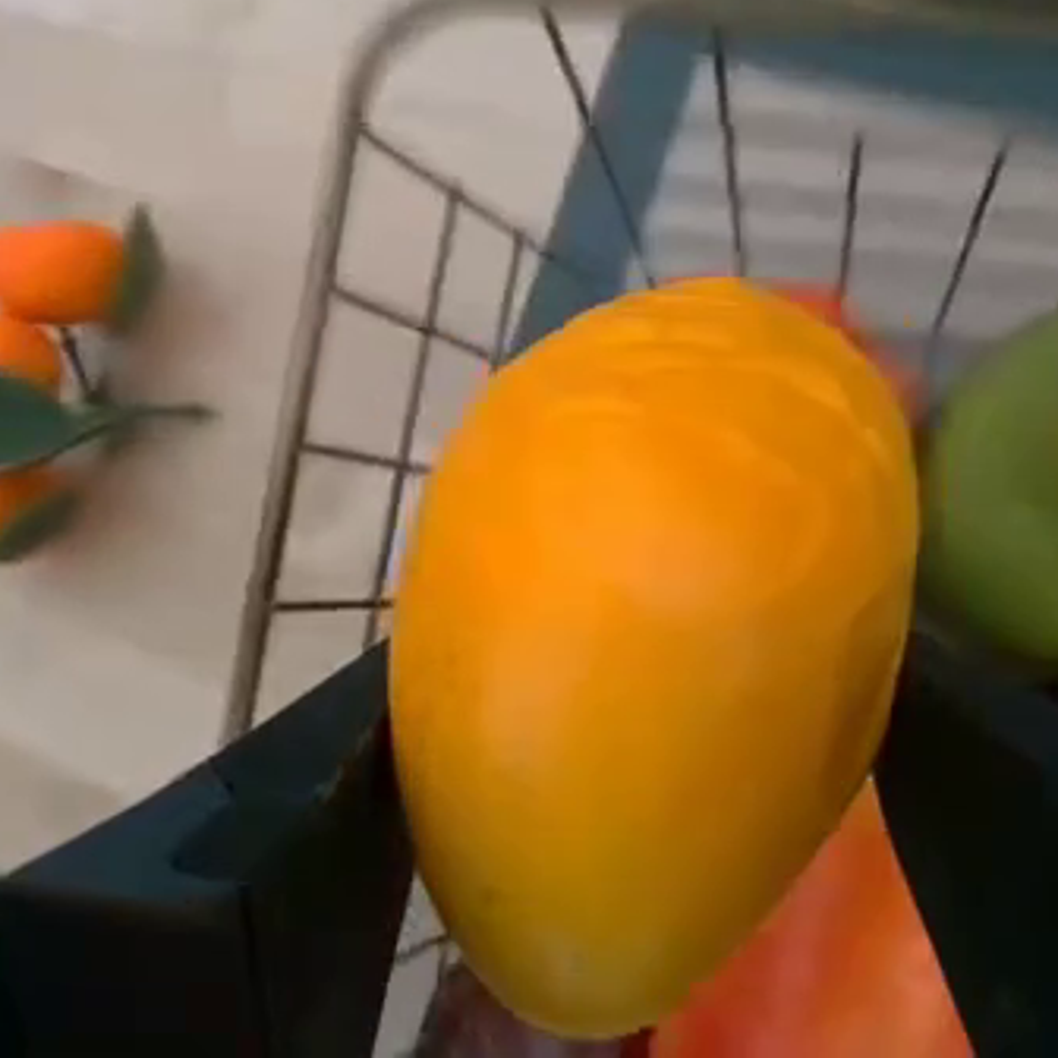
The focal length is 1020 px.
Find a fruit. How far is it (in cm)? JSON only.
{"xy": [653, 615], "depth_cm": 7.3}
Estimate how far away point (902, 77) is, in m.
0.266
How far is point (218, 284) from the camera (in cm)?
32.2
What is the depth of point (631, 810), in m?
0.073
